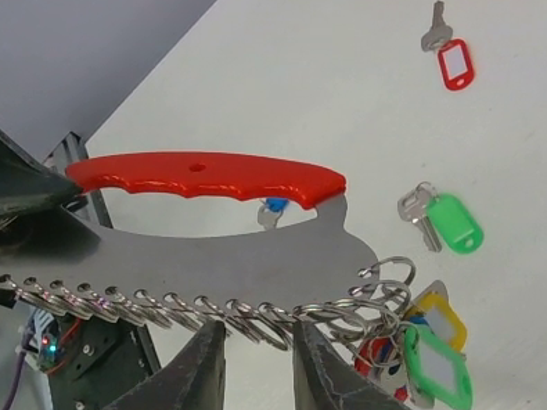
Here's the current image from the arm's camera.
Horizontally, the gripper falls on this side of the green key tag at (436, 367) in the photo: left
toward the red-tagged key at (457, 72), the camera-relative depth direction for the green key tag: farther
Left/right direction to push the red-tagged key to the red handle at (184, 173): left.
Pushing the red handle to the red-tagged key moves it, in depth from the camera, farther
Vertical direction in the photo, the red handle to the green key tag: down.
In image terms, the vertical direction the red-tagged key must move to reach the red handle is down.
